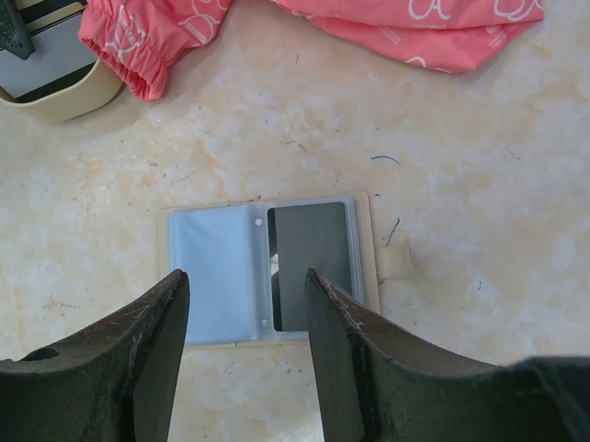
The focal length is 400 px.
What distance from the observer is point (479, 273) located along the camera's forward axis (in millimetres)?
280

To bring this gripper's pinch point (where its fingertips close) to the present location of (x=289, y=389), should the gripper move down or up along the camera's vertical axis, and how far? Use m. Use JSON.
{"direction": "down", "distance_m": 0.096}

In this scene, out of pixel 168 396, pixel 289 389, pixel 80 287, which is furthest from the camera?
pixel 80 287

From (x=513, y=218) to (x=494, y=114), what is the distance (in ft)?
0.247

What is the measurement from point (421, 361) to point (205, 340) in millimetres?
227

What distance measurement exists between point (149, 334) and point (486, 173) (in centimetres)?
26.7

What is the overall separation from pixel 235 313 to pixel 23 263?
182 mm

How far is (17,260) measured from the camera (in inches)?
11.93

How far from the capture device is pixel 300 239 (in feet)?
0.908

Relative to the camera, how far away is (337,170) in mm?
297

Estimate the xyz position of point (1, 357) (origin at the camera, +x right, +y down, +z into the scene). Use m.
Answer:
(-0.233, 0.109, 0.292)

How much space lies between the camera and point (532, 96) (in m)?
0.297

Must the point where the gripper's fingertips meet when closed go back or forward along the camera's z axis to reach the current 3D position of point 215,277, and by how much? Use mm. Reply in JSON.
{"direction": "forward", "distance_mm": 133}

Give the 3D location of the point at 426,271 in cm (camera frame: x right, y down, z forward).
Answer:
(8.9, 3.5, 28.3)

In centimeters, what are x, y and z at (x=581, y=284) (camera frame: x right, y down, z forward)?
(18.6, 4.1, 27.6)

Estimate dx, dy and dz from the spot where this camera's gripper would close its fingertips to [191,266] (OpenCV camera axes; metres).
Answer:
(-0.057, 0.011, 0.134)

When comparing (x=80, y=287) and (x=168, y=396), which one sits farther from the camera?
(x=80, y=287)

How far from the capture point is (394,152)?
296mm

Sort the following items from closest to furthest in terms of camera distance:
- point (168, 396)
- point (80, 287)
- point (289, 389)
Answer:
point (168, 396), point (289, 389), point (80, 287)

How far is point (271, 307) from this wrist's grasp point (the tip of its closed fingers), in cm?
13.3

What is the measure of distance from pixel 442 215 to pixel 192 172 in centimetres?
18.6

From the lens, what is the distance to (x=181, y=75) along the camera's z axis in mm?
317

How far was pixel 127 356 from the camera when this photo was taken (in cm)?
7.4

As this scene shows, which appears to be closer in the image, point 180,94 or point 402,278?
point 402,278

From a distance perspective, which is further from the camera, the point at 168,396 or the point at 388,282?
the point at 388,282

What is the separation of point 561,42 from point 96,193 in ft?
1.197

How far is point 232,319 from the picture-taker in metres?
0.276
